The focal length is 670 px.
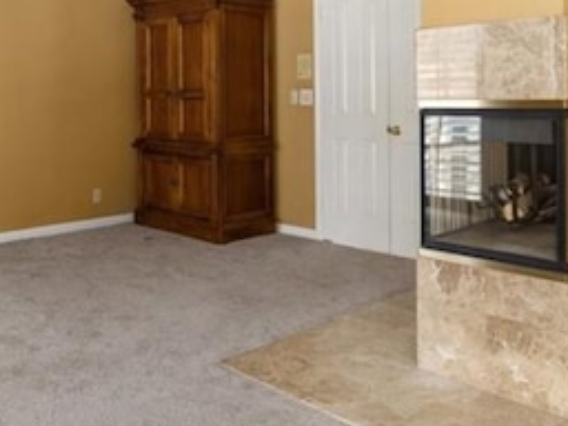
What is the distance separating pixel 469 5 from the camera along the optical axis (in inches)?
110

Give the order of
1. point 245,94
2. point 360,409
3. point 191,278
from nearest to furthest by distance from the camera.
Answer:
point 360,409
point 191,278
point 245,94

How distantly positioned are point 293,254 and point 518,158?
255 centimetres

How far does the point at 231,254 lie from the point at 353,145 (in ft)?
4.22

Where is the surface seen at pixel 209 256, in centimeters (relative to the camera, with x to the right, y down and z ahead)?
(-57, 30, 505)

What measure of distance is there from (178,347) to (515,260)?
61.8 inches

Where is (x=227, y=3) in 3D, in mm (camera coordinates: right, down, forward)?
(-468, -1731, 5303)

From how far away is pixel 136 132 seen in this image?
6.22m

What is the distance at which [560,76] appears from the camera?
257cm

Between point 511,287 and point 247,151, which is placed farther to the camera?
point 247,151

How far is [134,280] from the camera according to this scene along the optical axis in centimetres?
438

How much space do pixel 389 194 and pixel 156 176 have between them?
2091mm

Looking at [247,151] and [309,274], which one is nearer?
[309,274]

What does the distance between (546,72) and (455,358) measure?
123 centimetres

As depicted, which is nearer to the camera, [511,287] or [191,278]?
[511,287]

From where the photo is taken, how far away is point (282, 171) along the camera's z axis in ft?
19.3

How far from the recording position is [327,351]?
10.8 feet

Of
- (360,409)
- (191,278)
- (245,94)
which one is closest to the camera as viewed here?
(360,409)

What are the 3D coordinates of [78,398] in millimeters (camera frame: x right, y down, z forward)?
(-833, 730, 2746)

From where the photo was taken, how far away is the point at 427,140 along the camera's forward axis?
3013 millimetres

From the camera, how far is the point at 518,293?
2778 millimetres

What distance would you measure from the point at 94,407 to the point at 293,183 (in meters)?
3.40

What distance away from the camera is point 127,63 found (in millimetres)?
6065
